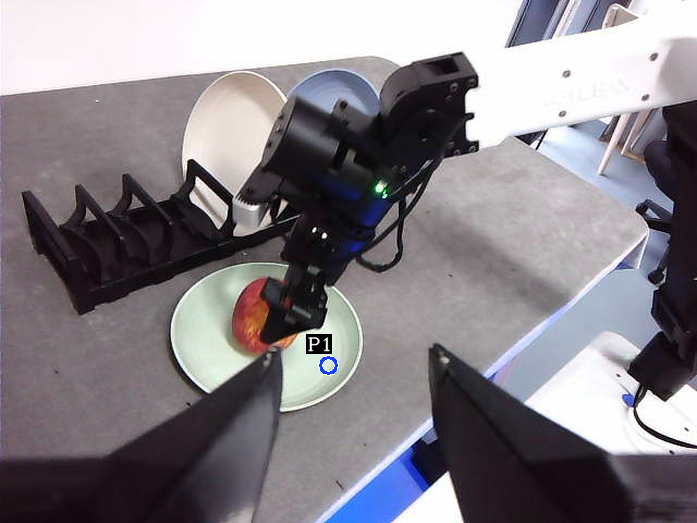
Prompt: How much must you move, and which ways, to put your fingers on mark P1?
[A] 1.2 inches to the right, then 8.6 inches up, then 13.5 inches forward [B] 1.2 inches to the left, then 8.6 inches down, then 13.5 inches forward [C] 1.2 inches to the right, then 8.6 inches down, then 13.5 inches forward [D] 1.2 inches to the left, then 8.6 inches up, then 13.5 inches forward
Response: B

